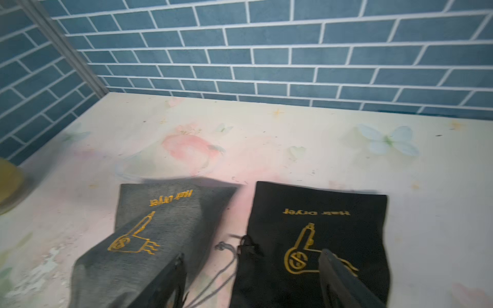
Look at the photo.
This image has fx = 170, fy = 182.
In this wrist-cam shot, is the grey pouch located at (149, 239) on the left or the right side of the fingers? Left
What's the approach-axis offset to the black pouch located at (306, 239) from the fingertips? 8.4 centimeters
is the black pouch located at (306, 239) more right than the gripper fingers Yep
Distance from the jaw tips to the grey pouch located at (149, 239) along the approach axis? 9.3 centimeters
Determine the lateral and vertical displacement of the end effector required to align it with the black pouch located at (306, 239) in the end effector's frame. Right by 6.8 centimeters, down by 8.5 centimeters
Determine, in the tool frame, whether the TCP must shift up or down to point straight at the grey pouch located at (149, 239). Down
